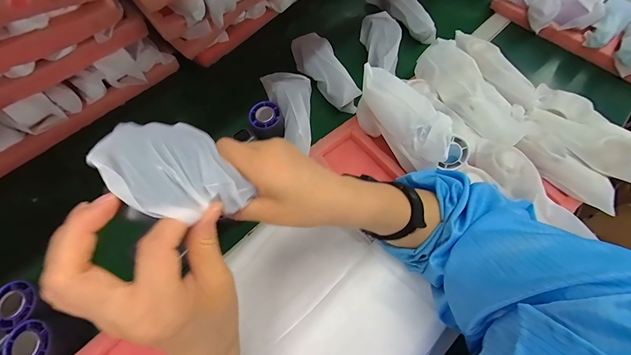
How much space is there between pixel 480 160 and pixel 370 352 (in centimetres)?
30.7

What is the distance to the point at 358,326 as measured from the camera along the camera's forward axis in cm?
36.2

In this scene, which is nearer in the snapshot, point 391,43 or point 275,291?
point 275,291

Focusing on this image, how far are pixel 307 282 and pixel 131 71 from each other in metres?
0.47

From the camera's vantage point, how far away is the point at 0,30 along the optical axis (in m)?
0.38

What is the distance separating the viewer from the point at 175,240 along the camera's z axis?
176mm

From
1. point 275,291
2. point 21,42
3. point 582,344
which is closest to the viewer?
point 582,344

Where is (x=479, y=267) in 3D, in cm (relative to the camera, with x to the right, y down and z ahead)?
(15.4, 8.4, 28.5)

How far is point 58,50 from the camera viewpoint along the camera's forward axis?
1.443 ft

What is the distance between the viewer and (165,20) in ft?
1.61

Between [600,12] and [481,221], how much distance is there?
2.112ft

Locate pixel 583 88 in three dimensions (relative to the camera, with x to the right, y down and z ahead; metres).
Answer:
(0.600, -0.200, 0.673)

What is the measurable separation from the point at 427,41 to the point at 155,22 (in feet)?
1.72

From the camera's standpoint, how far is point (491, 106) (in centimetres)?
47.0

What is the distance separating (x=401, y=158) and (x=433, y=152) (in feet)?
0.19

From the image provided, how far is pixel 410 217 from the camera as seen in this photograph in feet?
1.05

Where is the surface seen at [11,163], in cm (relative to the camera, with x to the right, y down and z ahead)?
(-47.8, -2.2, 47.6)

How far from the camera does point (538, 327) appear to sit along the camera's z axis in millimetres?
206

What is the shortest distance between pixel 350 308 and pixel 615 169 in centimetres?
43.3

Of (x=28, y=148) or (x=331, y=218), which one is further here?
(x=28, y=148)

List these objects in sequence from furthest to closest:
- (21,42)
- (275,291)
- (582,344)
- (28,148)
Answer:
(28,148) → (21,42) → (275,291) → (582,344)

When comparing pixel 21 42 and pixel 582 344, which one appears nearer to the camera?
pixel 582 344

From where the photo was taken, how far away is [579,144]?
0.46 m
